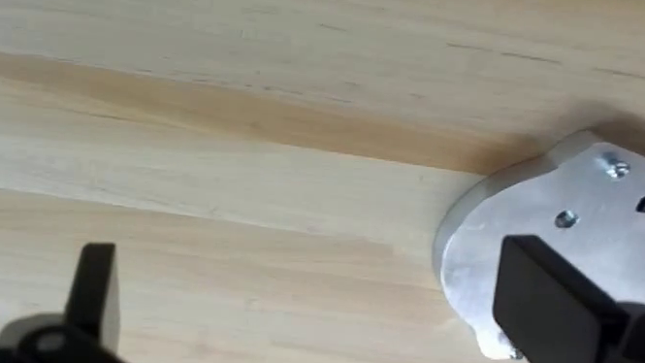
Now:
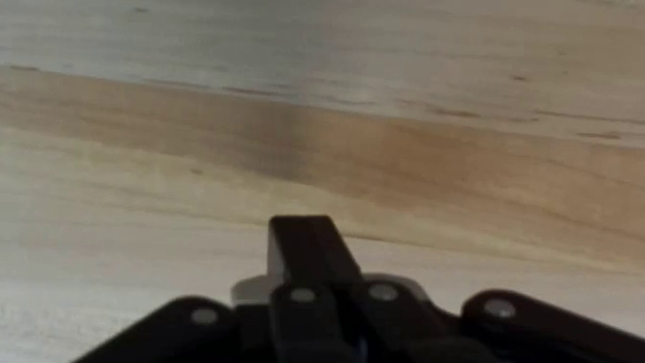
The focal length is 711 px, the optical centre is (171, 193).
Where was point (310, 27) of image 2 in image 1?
[78, 32]
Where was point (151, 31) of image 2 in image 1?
[17, 31]
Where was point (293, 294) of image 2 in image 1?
on the gripper
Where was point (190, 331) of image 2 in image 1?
on the gripper
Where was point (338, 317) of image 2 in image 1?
on the gripper
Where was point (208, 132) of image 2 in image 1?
[42, 70]
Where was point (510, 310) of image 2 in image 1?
on the gripper
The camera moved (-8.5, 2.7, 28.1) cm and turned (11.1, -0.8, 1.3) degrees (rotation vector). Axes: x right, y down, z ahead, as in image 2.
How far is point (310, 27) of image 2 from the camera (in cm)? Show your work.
Match in image 1: (78, 32)
Lens distortion: small
Without the rotation = (78, 32) rotated by (-11.1, 0.8, -1.3) degrees = (88, 175)
Disparity in x = 88 − 310 = -222 px
Pixels from centre = 88 − 171 = -83 px
Depth = (focal length × move right − pixels from centre × move ahead) / disparity = (711 × (-8.5) − (-83) × 28.1) / (-222) = (-6043.5 − (-2332.3)) / (-222) = -3711.2 / (-222) = 16.7 cm
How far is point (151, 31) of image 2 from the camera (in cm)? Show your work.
Match in image 1: (17, 31)
Lens distortion: small
Without the rotation = (17, 31) rotated by (-11.1, 0.8, -1.3) degrees = (29, 175)
Disparity in y = 175 − 31 = 144 px
Pixels from centre = 175 − 193 = -18 px
Depth = (focal length × move down − pixels from centre × move ahead) / disparity = (711 × 2.7 − (-18) × 28.1) / 144 = (1919.7 − (-505.8)) / 144 = 2425.5 / 144 = 16.8 cm
